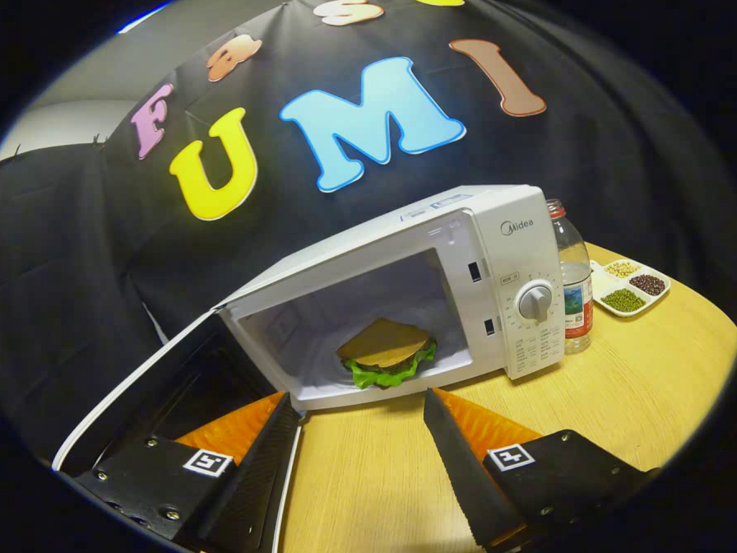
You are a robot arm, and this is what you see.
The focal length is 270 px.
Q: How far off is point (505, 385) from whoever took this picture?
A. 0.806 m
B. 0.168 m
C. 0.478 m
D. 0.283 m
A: D.
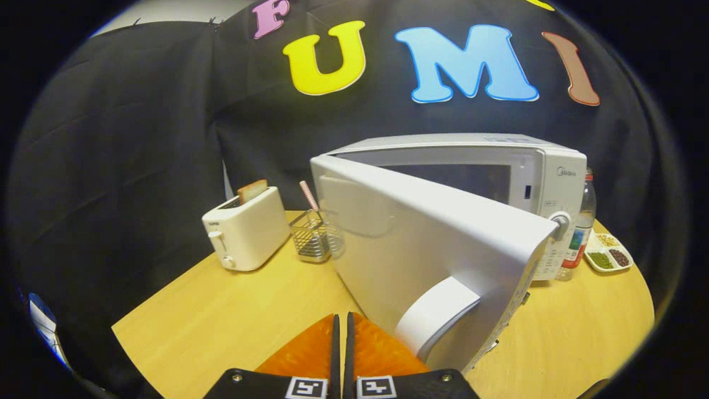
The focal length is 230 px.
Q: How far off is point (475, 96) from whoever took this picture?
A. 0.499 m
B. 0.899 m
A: A.
